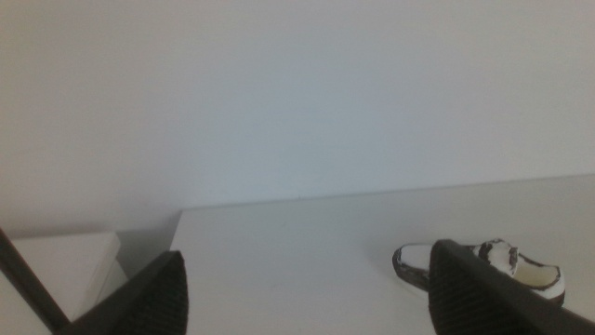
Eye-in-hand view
Input: Along the line the hand is pointing, how far ahead of the fingertips does the shoe at (535, 277) lie in mm? A rough figure will do.
Output: 249 millimeters
Input: teleop check: sideways distance from claw to the shoe at (535, 277) in mm? A rough figure will do.
Output: right: 230 millimeters
